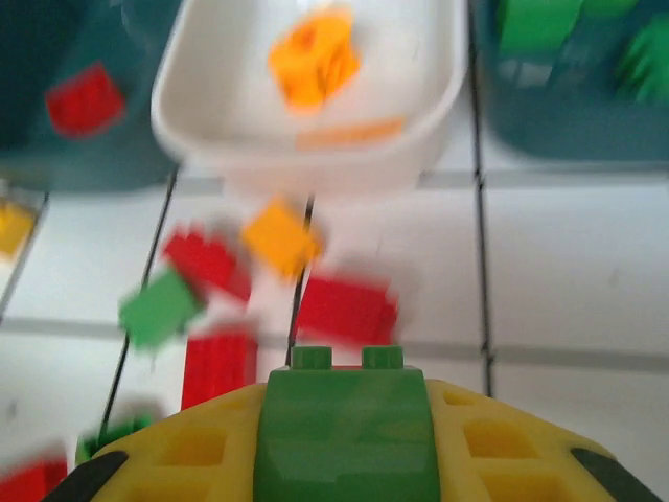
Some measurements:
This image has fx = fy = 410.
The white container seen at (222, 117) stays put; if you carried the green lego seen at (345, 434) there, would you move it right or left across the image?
left

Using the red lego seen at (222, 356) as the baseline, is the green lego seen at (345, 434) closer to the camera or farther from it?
closer

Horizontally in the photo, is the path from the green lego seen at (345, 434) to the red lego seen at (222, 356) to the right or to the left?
left

